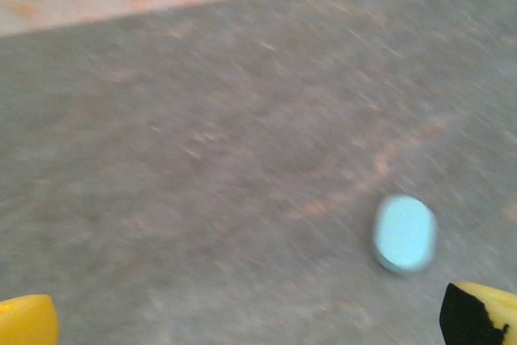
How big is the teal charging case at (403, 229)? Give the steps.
Actual size: about 6.2 cm
Edge pixels: (401, 274), (406, 196)
Apparent size = sqrt((406 - 401)^2 + (274 - 196)^2) = 78 px
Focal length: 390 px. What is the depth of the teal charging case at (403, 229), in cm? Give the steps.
Depth = focal length * actual size / apparent size = 390 * 6.2 / 78 = 31.0 cm
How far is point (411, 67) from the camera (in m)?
0.410
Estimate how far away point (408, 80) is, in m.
0.402
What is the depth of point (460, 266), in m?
0.302
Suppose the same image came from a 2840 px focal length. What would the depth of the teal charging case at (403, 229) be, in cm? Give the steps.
Depth = focal length * actual size / apparent size = 2840 * 6.2 / 78 = 225.7 cm
